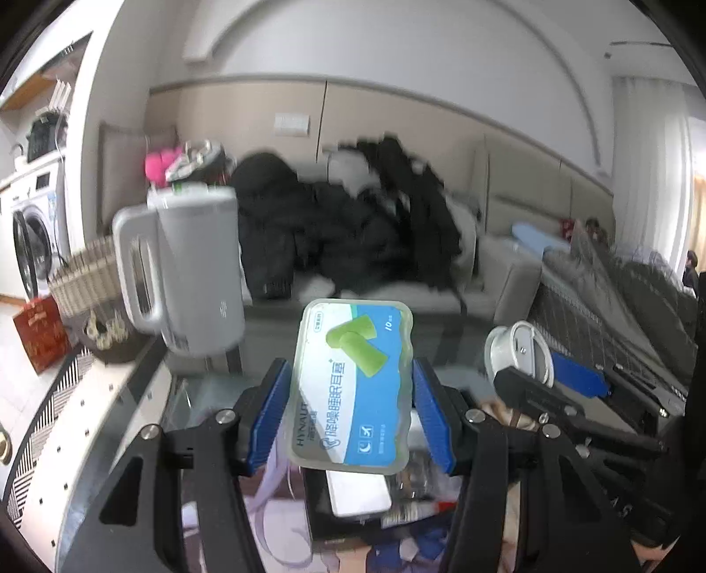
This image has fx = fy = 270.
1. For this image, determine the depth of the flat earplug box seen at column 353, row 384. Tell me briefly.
Close to 4.2 inches.
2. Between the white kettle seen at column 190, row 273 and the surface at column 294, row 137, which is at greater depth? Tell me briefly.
Probably the surface at column 294, row 137.
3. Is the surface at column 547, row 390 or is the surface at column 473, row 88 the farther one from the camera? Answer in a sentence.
It's the surface at column 473, row 88.
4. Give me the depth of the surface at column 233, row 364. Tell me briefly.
Somewhere near 13.7 inches.
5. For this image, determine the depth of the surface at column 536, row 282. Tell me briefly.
Roughly 33.0 inches.
